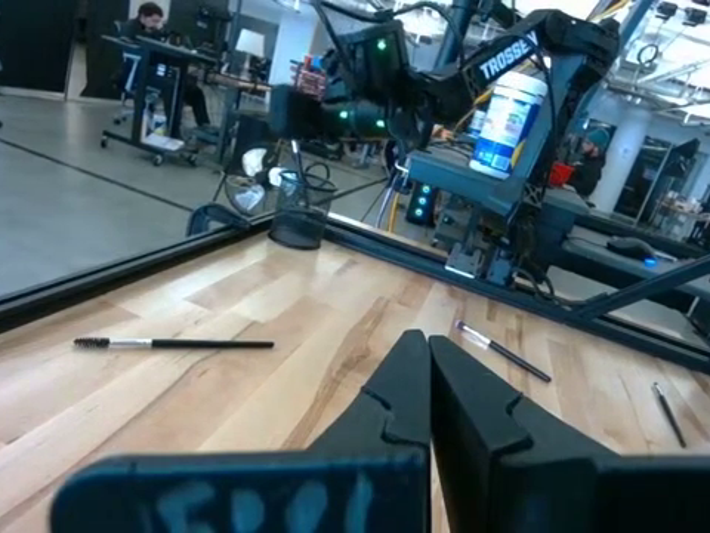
Q: Side of the thin brush at 99,342 with respect to the end effector: left or right?
A: left
